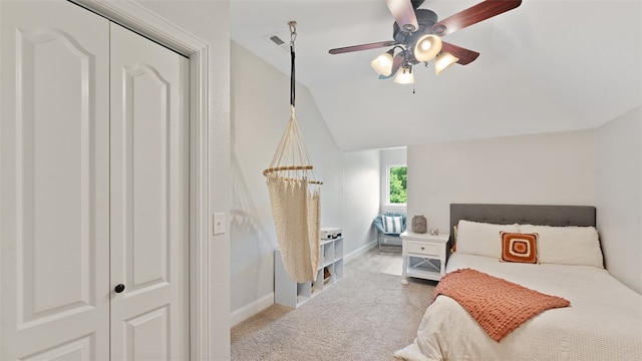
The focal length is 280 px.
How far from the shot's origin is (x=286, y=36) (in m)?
2.51

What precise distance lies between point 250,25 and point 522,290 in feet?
9.50

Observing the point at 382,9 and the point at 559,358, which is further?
the point at 382,9

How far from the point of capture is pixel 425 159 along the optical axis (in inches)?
158

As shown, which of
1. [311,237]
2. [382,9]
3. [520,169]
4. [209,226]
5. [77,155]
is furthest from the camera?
[520,169]

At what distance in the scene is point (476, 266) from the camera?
107 inches

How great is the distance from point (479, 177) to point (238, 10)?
3.32m

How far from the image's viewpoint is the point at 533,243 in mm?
2895

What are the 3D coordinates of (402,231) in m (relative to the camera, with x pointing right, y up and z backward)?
(1.63, -1.01, -5.69)

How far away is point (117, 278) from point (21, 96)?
70 cm

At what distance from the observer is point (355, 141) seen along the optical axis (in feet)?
14.4

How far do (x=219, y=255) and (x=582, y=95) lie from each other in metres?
3.35

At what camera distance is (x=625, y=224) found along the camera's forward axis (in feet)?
7.88

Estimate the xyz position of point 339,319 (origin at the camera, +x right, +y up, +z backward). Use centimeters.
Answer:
(17, -129, -264)

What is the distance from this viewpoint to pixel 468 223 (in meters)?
3.39

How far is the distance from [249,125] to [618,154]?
338 cm

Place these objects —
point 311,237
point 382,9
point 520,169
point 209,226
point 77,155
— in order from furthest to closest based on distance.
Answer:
point 520,169 → point 311,237 → point 382,9 → point 209,226 → point 77,155

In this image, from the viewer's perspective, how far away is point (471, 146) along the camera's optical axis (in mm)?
3729

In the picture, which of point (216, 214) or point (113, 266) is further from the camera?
point (216, 214)

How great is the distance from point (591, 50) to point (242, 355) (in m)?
3.35

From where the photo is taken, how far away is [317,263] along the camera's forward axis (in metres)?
2.54

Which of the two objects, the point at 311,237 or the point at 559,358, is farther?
the point at 311,237

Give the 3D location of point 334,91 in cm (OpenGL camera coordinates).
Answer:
(17, 114, -365)
